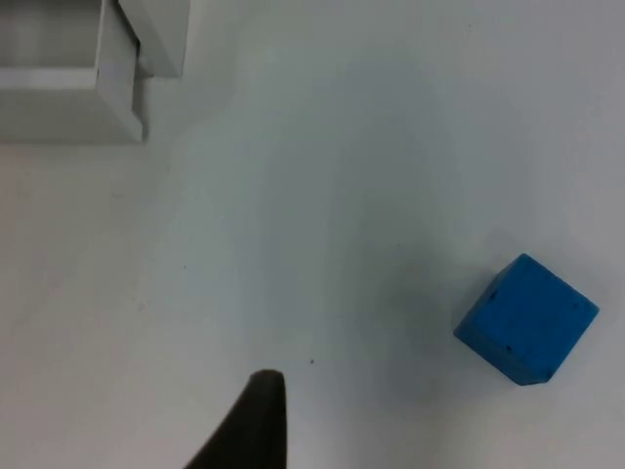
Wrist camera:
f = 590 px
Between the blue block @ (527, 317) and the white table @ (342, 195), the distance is 5 in.
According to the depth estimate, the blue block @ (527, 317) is 12 in from the camera.
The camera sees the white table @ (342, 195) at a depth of 15 in.
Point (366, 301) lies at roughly 14 in from the camera.
